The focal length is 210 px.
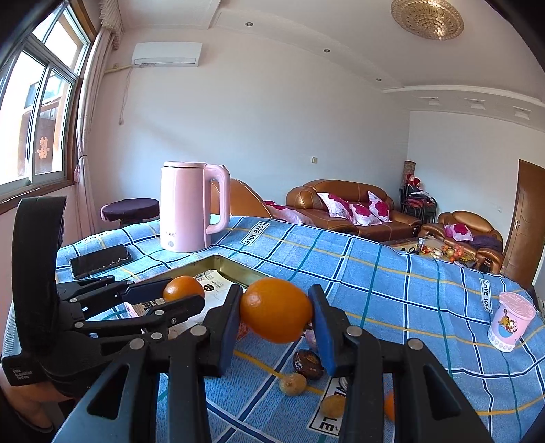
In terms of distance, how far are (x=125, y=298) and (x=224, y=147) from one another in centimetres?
237.2

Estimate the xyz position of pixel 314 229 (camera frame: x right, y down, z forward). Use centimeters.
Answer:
(10.7, 2.0, 53.7)

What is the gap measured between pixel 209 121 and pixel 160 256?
2132mm

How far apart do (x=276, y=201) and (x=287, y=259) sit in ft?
7.568

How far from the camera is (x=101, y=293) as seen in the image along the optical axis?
0.127m

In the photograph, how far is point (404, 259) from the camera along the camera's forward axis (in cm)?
41.0

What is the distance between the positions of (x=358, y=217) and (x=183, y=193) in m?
2.334

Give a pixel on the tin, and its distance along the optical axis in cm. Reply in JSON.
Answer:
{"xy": [234, 271], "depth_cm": 37.2}

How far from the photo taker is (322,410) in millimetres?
135

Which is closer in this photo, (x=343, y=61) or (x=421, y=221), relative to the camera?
(x=343, y=61)

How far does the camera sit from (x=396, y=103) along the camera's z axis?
129.46 inches

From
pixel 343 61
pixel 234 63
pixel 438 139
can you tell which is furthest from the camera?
pixel 438 139

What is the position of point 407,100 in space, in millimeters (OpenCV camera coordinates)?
(2654, -2476, 3059)

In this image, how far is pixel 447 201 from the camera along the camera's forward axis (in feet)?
9.723

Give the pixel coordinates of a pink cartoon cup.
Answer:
[510, 322]

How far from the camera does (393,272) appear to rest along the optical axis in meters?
0.388

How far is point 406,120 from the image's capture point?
11.515 feet

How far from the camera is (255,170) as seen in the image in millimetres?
2522

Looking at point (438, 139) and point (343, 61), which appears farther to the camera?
point (438, 139)
